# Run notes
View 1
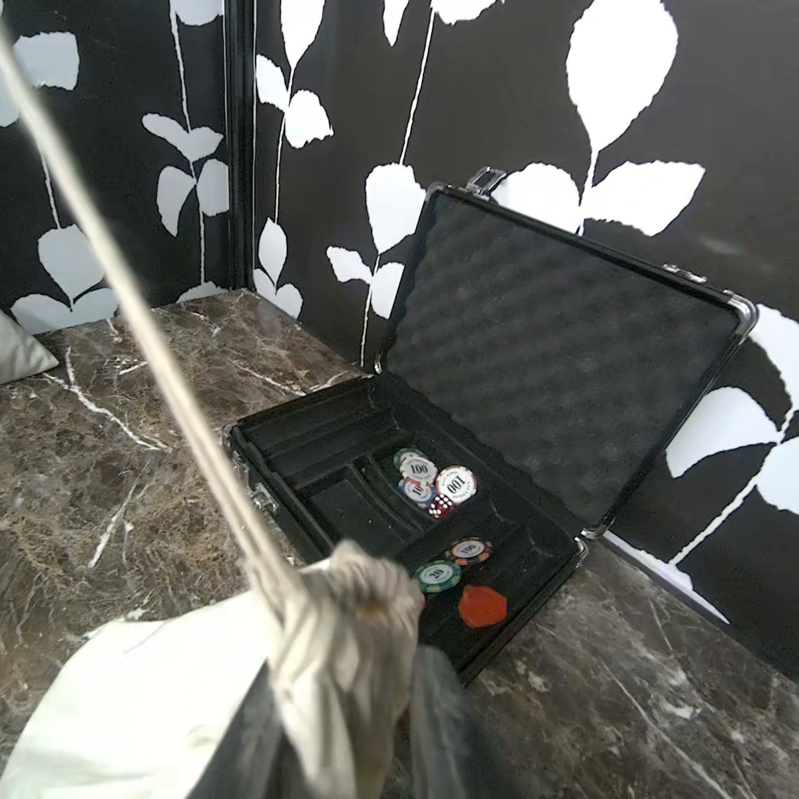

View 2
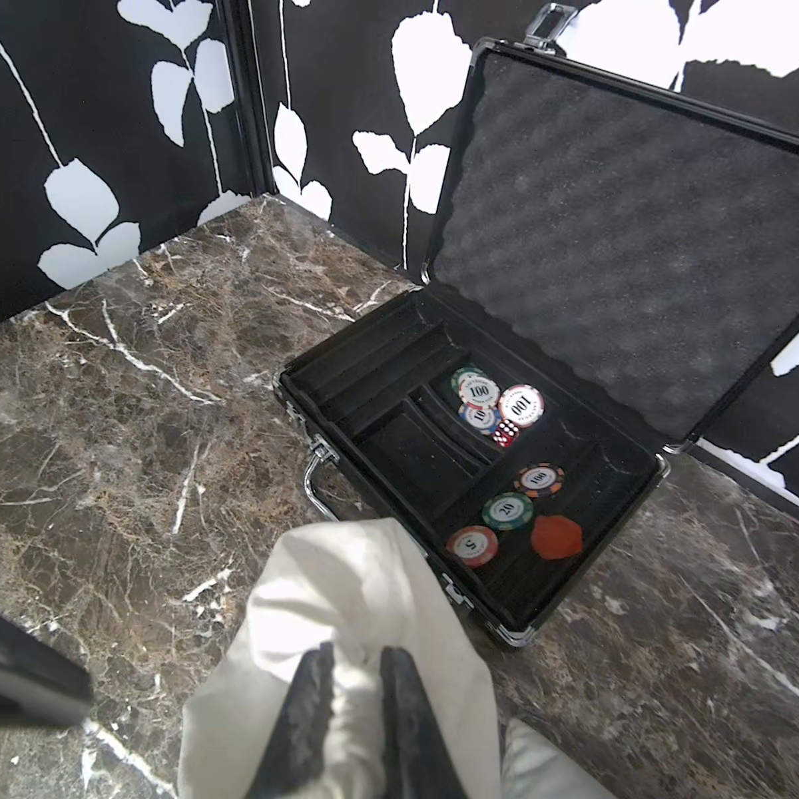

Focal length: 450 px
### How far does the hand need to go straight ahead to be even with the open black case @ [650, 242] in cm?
28.6 centimeters.

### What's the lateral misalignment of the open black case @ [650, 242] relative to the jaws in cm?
21.8 centimeters to the right.

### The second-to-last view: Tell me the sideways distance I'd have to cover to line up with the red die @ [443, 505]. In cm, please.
8.5 centimeters to the right.

